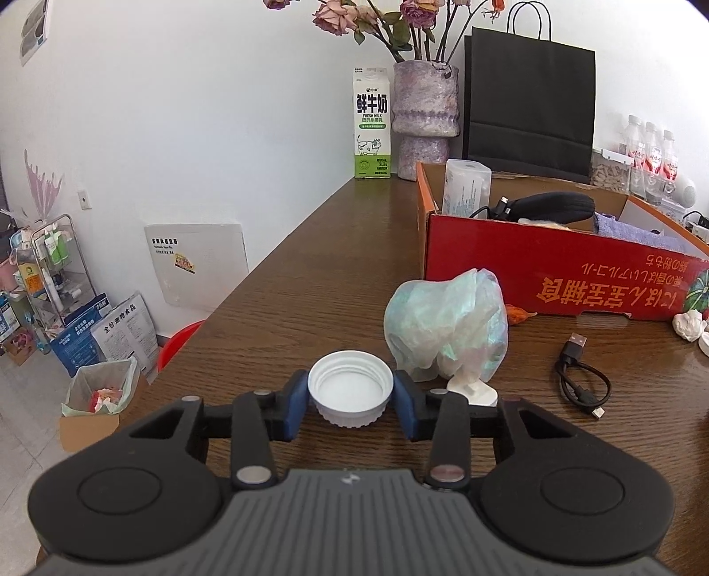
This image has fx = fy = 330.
Between the white screw cap at 350,390 and the crumpled plastic bag at 448,328, what's the distance in meters?

roughly 0.053 meters

Looking at this photo, what's the depth of the crumpled plastic bag at 448,328 in meters?

roughly 0.150 meters

Going by depth from the camera, is the spot at pixel 170,424 the nearer one relative to the white screw cap at 350,390? True or false?

true

Need the camera-distance difference: the spot at pixel 111,343 minus the spot at pixel 292,107. Give it in meters.

roughly 0.327 meters

For the log: distance between the spot at pixel 426,283 and the spot at pixel 292,107 in meters?

roughly 0.707 meters

Looking at this photo, is the spot at pixel 219,37 or the spot at pixel 216,206 farther from where the picture was taken?

the spot at pixel 216,206

For this image, determine the depth of the spot at pixel 426,283. Give it in meters.

roughly 0.173 meters

